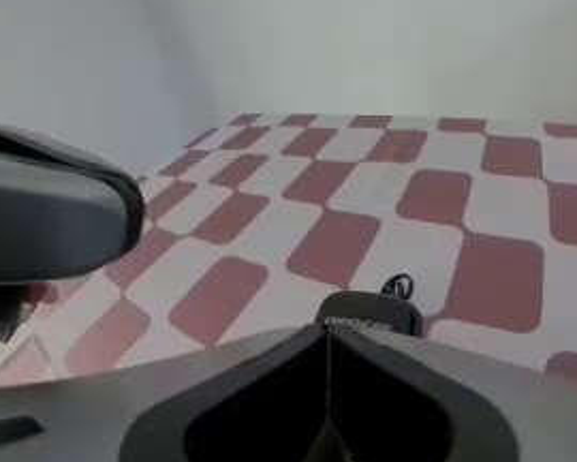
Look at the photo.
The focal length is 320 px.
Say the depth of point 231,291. 11.1 in
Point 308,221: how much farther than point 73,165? 9.5 in
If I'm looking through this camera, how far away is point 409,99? 36.2 in
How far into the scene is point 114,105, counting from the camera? 48.8 in
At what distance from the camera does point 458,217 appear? 10.3 in
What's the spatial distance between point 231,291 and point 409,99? 35.4 in
